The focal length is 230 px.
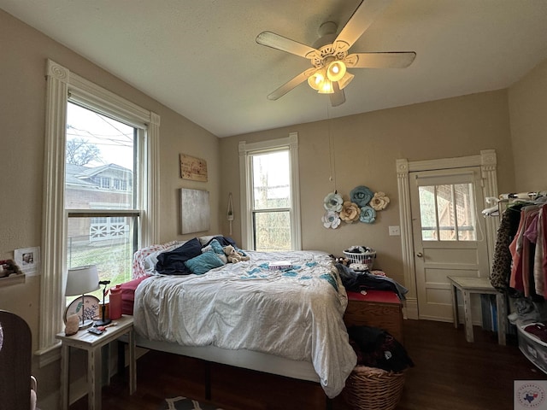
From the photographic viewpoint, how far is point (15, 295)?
1520 millimetres

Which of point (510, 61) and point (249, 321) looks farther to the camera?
point (510, 61)

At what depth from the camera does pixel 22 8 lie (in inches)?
59.7

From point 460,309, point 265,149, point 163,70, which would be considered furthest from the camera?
point 265,149

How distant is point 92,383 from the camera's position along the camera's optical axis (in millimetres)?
1514

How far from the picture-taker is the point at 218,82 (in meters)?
2.42

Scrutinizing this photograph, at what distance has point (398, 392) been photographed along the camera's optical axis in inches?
62.1

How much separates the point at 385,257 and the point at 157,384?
286 centimetres

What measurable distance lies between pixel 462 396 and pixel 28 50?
4038mm

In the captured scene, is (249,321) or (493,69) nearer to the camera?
(249,321)

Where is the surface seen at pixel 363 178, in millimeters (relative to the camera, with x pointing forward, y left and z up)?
(3236, -1279, 382)

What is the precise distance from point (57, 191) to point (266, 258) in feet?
6.81

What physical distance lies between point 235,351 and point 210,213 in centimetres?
232

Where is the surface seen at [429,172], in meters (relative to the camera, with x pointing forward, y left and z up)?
(2.97, -2.03, 0.43)

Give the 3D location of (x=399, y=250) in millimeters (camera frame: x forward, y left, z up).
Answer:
(3045, -1683, -610)

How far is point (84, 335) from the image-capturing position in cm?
161

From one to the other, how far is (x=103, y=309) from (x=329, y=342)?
5.64ft

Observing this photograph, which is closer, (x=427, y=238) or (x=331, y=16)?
(x=331, y=16)

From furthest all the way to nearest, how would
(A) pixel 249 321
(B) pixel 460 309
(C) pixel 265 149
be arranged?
(C) pixel 265 149
(B) pixel 460 309
(A) pixel 249 321

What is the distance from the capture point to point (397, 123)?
3115 mm

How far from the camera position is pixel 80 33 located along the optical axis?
68.7 inches

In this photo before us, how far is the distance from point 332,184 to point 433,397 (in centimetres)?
244

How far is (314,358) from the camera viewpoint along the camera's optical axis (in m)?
1.42
